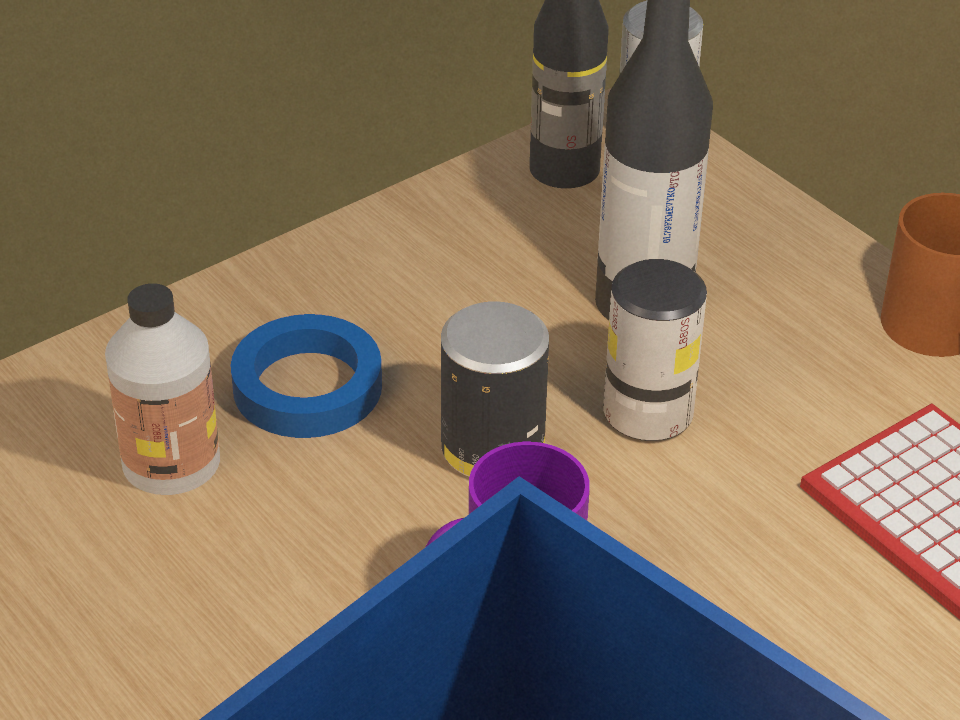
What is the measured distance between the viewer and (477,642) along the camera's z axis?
3.723ft

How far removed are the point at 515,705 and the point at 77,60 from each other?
205.8 cm

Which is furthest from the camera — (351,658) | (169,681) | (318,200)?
(318,200)

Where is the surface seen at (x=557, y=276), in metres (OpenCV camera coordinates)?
(0.061, -0.066, 1.581)

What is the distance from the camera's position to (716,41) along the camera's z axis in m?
3.106

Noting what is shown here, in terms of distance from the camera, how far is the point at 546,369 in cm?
136.9

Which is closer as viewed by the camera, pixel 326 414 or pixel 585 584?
pixel 585 584

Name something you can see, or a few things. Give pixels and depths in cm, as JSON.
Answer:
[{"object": "bottle", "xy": [162, 396], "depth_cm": 133.4}, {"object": "can", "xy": [653, 349], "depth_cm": 137.7}]

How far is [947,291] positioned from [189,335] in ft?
1.825

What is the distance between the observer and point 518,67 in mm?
3046

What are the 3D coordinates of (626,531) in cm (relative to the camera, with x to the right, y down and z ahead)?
(10.1, 11.8, 137.3)

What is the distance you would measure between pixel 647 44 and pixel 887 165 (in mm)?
1543

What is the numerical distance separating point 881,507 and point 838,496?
0.031 metres

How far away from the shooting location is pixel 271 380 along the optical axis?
1.485 m

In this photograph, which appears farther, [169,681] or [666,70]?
[666,70]

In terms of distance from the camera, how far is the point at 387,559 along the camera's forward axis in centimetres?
135.1

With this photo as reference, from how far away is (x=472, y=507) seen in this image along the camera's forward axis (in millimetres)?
1244

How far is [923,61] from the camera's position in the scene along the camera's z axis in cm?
306.9
